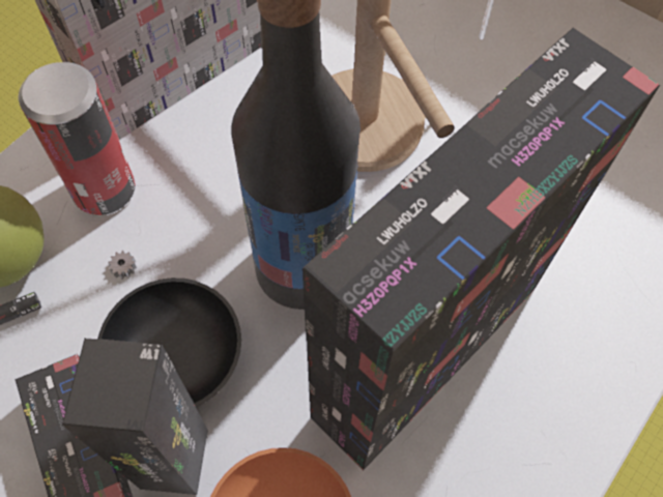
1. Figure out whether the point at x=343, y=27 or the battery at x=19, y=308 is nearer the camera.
The battery at x=19, y=308.
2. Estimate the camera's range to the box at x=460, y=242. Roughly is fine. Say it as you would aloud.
Thirty-four centimetres.
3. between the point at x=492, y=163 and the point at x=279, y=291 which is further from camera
The point at x=279, y=291.
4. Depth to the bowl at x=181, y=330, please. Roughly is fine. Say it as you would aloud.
Fifty-eight centimetres.
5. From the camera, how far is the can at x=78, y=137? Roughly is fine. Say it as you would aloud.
Fifty-three centimetres.
